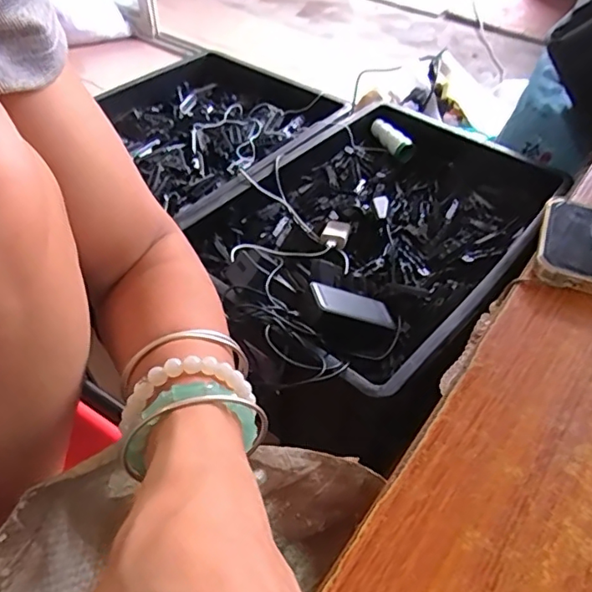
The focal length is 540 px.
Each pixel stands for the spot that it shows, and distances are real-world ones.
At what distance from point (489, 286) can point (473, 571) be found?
1.874 ft

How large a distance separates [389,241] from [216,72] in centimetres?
64.0

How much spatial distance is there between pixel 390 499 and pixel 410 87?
45.96 inches

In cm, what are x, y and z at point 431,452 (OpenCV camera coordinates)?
(6.5, 7.5, 26.0)

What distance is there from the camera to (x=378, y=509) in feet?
0.792

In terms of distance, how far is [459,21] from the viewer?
2145 mm

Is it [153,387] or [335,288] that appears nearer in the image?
[153,387]

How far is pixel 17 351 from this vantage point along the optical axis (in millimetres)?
191

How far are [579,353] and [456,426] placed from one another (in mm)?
93

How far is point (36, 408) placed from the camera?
0.740ft

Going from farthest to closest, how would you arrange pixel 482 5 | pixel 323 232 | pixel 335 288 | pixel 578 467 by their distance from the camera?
pixel 482 5 → pixel 323 232 → pixel 335 288 → pixel 578 467

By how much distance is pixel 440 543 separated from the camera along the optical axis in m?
0.233

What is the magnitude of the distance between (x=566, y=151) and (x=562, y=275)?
77.8 centimetres

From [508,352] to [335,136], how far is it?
802 millimetres

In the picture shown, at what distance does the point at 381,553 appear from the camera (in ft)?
0.751

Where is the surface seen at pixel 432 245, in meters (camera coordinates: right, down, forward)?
(0.222, -0.082, 0.879)

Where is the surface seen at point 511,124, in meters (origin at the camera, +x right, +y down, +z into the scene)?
(0.414, -0.331, 1.043)

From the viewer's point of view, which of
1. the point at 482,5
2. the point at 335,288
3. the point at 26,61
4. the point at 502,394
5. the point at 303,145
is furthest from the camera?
the point at 482,5

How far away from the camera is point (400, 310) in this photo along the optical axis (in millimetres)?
766

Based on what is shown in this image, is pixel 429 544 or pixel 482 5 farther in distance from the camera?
pixel 482 5

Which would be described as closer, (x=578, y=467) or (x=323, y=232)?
(x=578, y=467)

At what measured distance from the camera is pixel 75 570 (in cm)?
27.2

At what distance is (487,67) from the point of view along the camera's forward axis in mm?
1929
